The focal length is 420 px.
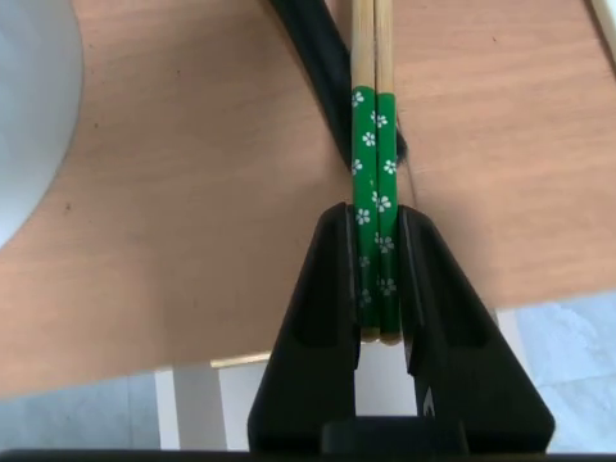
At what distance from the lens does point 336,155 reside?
182 millimetres

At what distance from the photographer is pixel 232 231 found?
18.1cm

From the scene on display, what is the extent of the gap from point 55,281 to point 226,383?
392 mm

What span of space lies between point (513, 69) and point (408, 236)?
4.94 inches

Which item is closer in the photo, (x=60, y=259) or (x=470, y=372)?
(x=470, y=372)

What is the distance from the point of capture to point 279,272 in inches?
6.86

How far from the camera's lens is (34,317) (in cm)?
18.2

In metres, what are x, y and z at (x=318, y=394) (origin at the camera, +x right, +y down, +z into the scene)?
(0.002, 0.028, 0.073)

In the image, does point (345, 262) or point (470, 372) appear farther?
point (345, 262)

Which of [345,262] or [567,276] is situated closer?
[345,262]

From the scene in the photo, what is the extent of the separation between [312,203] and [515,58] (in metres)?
0.116

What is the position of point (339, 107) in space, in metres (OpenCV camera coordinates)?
(0.013, -0.050, 0.170)

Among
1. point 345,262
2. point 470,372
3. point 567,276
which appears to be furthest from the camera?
point 567,276

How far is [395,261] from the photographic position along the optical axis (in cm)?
11.9

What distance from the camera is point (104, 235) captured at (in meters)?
0.186

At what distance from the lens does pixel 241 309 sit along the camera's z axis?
0.174 metres

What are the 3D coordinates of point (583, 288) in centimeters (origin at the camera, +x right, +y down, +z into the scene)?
(11.4, 2.4, 16.3)

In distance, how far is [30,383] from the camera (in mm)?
180

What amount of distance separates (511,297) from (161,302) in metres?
0.144

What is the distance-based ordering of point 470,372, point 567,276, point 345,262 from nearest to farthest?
point 470,372 → point 345,262 → point 567,276

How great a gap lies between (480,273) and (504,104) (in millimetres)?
78

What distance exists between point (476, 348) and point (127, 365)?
0.478ft

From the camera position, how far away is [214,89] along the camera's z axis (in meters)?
0.190
